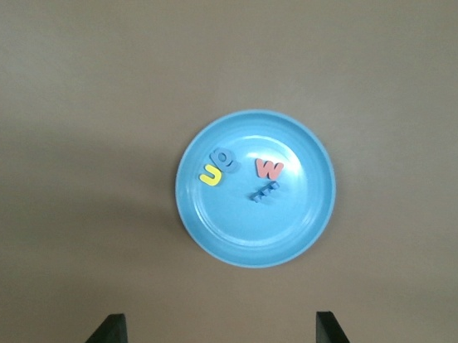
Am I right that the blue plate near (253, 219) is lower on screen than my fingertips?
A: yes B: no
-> B
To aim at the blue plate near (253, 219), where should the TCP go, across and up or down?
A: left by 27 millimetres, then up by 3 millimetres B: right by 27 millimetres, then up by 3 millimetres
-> B
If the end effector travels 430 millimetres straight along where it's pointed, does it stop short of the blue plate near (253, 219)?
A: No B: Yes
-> A
